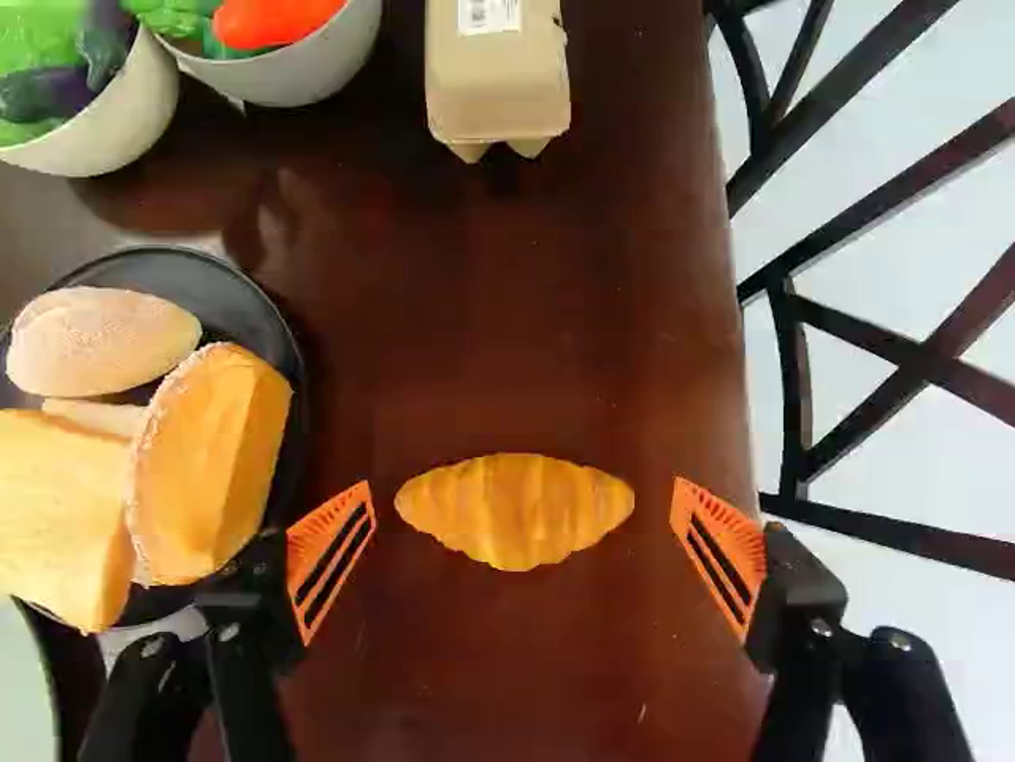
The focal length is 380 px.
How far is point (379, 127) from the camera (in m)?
0.301
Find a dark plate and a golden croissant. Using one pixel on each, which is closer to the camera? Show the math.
Dark plate: pixel (230, 305), depth ≈ 27.0 cm
Golden croissant: pixel (516, 511), depth ≈ 21.0 cm
Comparison: 21.0 < 27.0
Closer to the camera: golden croissant
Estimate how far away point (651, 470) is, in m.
0.257
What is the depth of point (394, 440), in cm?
26.4
